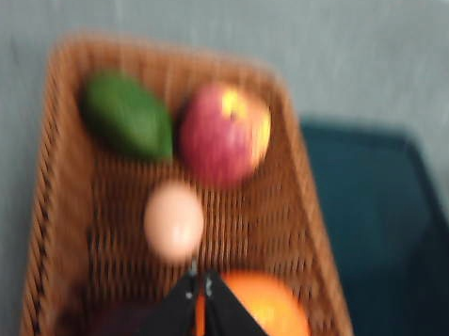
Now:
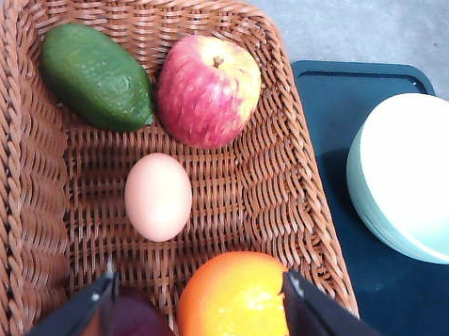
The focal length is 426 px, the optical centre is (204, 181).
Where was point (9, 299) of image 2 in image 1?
[40, 294]
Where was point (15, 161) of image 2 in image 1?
[55, 176]
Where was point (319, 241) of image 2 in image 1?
[318, 268]
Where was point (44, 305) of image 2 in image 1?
[65, 307]
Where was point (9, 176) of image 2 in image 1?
[49, 188]
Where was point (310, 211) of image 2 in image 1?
[309, 244]
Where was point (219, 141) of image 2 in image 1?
[231, 177]
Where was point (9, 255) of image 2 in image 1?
[43, 255]
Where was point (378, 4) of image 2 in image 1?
[376, 74]
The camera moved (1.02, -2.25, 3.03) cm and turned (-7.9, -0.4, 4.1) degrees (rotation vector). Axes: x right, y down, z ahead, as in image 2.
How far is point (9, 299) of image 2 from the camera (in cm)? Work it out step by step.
In image 1: (40, 294)
Lens distortion: small
With the camera's turn undone = (40, 294) rotated by (7.9, 0.4, -4.1) degrees = (54, 244)
Parallax in y = 244 − 299 = -55 px
Pixels from centre = 244 − 181 = 63 px
Depth = (focal length × move down − pixels from centre × move ahead) ÷ parallax = (426 × (-2.25) − 63 × 3.03) ÷ (-55) = (-958.5 − 190.89) ÷ (-55) = -1149.39 ÷ (-55) = 20.9 cm
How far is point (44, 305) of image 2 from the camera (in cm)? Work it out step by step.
In image 1: (65, 307)
Lens distortion: small
With the camera's turn undone = (65, 307) rotated by (7.9, 0.4, -4.1) degrees = (80, 254)
Parallax in y = 254 − 305 = -51 px
Pixels from centre = 254 − 181 = 73 px
Depth = (focal length × move down − pixels from centre × move ahead) ÷ parallax = (426 × (-2.25) − 73 × 3.03) ÷ (-51) = (-958.5 − 221.19) ÷ (-51) = -1179.69 ÷ (-51) = 23.1 cm
